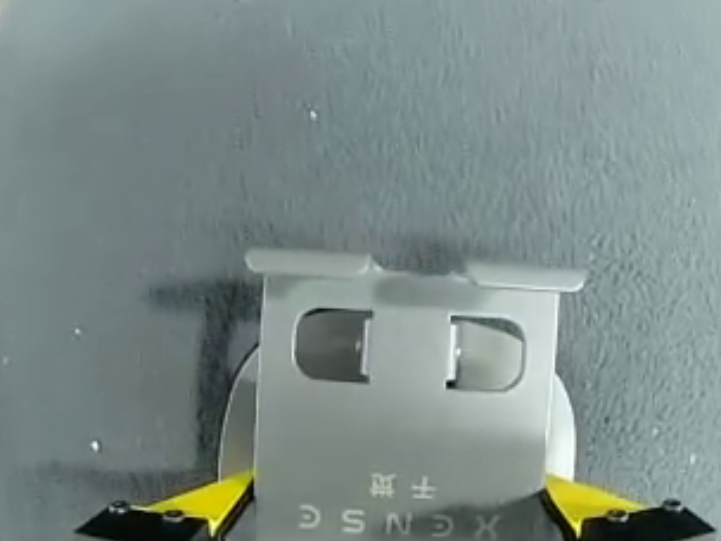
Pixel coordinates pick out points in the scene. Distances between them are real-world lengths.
point (214, 100) / point (558, 414) distance = 11.4 cm.
distance from camera to point (506, 143) = 11.5 cm.
distance from camera to point (46, 459) = 11.4 cm.
camera proximity point (444, 138) vs point (271, 478) = Point (271, 478).
estimated depth of point (662, 331) = 10.6 cm.
point (558, 414) depth = 10.3 cm.
point-to-point distance point (46, 459)–point (271, 478) = 7.6 cm.
